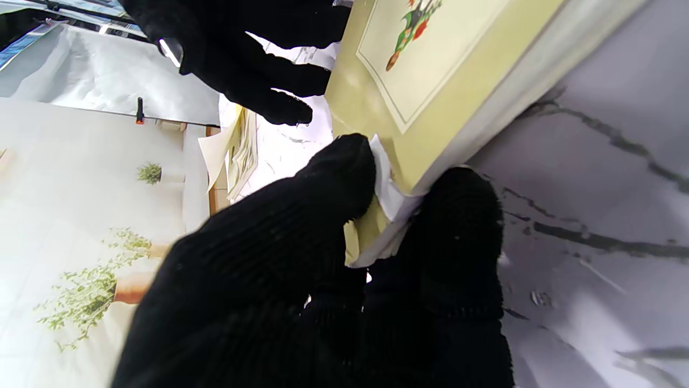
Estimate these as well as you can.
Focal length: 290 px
estimated 3D distance, the point at (513, 42) to the point at (441, 29):
0.030 m
camera depth of the point at (513, 42):
0.064 m
depth reading for the point at (42, 49):
2.029 m
the point at (270, 279) distance from lens:
0.060 m
depth of the point at (393, 216):
0.092 m
range the point at (642, 359) to the point at (632, 108):
0.057 m
